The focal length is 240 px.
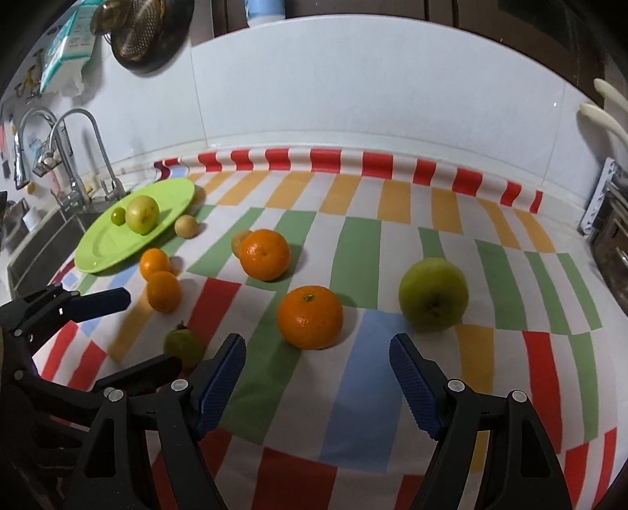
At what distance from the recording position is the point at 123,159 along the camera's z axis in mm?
427

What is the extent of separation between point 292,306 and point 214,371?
70mm

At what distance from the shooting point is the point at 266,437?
11.3cm

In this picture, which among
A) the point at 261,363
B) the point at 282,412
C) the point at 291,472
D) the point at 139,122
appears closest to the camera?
the point at 291,472

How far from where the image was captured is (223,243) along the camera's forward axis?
0.237m

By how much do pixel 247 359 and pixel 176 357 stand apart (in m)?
0.051

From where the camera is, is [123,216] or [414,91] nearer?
[414,91]

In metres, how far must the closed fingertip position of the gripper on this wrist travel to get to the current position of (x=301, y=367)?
0.032

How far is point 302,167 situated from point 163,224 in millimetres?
216

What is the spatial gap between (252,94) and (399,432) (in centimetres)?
43.4

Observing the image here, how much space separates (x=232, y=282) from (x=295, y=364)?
9.3cm

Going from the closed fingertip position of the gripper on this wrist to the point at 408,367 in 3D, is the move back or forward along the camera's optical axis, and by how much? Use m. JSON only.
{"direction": "back", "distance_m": 0.038}

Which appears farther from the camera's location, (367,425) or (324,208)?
(324,208)

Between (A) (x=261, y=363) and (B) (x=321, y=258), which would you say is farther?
(B) (x=321, y=258)

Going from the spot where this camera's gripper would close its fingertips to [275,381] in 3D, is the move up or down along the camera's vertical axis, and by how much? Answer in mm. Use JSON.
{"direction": "down", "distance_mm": 33}

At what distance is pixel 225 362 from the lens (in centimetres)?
9.1

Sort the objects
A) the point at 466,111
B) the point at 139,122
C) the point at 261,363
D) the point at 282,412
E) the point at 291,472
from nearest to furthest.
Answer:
the point at 291,472, the point at 282,412, the point at 261,363, the point at 466,111, the point at 139,122

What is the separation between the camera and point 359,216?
0.258 meters

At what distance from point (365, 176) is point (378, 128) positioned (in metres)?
0.075

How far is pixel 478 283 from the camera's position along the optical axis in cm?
18.4

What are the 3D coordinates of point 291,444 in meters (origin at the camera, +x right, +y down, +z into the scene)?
(-0.014, 0.098, 0.110)

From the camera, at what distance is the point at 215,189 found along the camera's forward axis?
333mm

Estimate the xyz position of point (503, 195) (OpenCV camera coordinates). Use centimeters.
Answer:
(28.1, -11.3, 27.2)

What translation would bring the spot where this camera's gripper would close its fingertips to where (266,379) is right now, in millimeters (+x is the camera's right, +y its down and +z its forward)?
(-33, 33, 10)

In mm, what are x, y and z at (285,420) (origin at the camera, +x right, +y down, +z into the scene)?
(-18, 88, 121)

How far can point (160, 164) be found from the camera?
395mm

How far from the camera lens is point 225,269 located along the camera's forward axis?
0.210 metres
